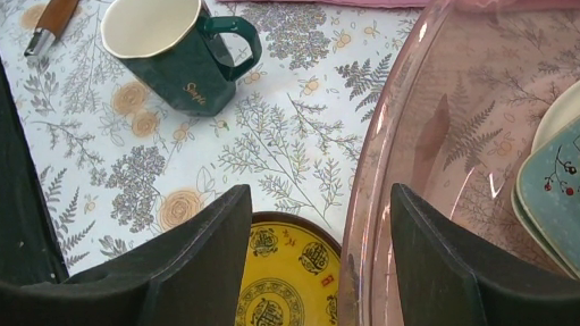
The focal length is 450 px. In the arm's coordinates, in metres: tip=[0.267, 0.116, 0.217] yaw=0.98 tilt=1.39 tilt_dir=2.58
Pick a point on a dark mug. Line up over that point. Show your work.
Dark mug: at (160, 30)
Where the gripper would land: (340, 236)
Gap right in the image ≈ -0.156 m
Gap up in the image ≈ 0.201 m
Image right, in the arm's axes = (cos(yaw), sin(yaw)) = (cos(0.98), sin(0.98)) = (0.557, 0.830)
Image up, in the arm's axes = (-sin(yaw), cos(yaw)) = (-0.830, 0.557)
Move = gap right × image right + gap up × image up = -0.156 × (0.557, 0.830) + 0.201 × (-0.830, 0.557) = (-0.254, -0.018) m
New position = tip + move = (0.267, 0.116) + (-0.254, -0.018) = (0.013, 0.098) m
Distance to move = √((-0.254)² + (-0.018)²) = 0.255 m
Lined up already (within 0.02 m)? 0.255 ≥ 0.02, so no
